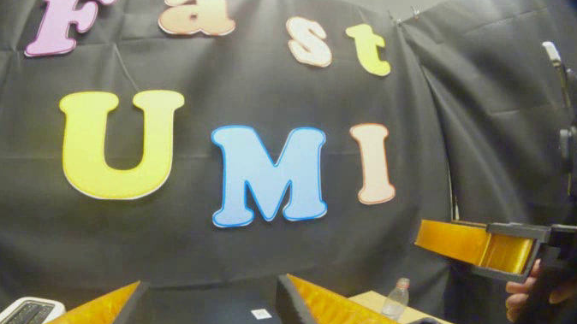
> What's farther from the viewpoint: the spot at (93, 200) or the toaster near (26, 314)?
The spot at (93, 200)
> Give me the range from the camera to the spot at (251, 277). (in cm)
72.0 cm
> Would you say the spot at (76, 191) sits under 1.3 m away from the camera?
Yes
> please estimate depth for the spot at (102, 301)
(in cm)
9.3 cm
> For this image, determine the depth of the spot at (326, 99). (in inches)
35.9 in
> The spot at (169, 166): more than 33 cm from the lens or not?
Yes
